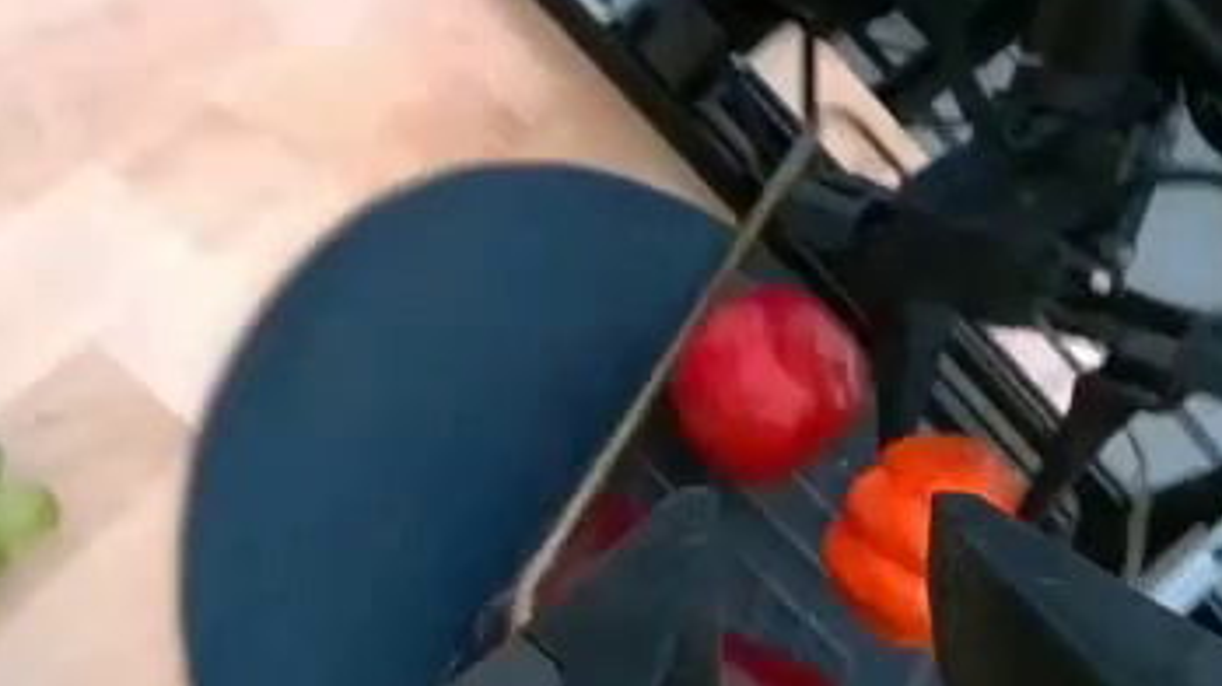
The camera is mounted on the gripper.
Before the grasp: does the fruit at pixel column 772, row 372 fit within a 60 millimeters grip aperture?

No

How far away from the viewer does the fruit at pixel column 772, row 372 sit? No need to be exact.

457 millimeters

